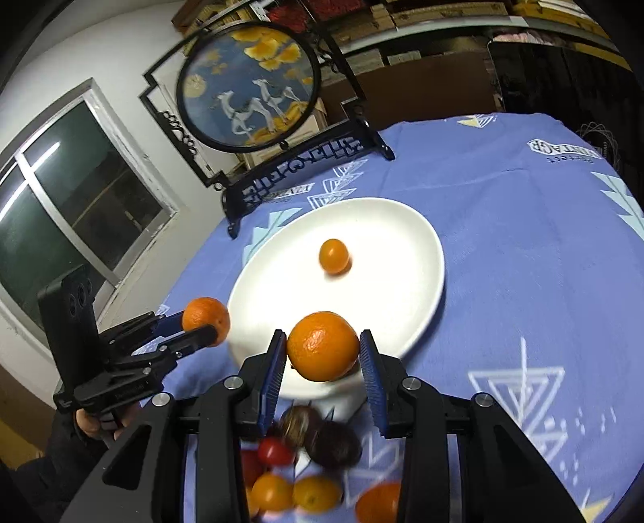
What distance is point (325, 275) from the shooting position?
297mm

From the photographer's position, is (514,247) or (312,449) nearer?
(312,449)

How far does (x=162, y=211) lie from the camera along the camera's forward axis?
1.209m

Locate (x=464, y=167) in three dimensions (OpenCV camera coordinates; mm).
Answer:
(222, -168, 320)

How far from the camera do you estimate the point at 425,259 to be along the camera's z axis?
0.224 m

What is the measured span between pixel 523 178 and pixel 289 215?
409 mm

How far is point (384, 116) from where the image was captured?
38.83 inches

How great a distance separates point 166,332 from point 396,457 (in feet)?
0.759

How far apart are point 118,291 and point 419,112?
67.32 inches

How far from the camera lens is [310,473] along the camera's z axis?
0.515ft

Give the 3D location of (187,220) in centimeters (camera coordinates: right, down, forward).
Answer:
(-79.2, -31.2, 126.5)

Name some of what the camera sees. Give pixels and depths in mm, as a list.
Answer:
- blue tablecloth (523, 241): 198 mm
- small kumquat (333, 255): 269 mm

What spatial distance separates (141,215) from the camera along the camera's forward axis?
111.0cm

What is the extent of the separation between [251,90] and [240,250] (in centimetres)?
33.5

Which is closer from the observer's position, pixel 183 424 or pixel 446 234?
pixel 183 424

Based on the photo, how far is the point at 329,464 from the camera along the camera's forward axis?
5.63 inches

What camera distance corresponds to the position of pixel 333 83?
936 mm
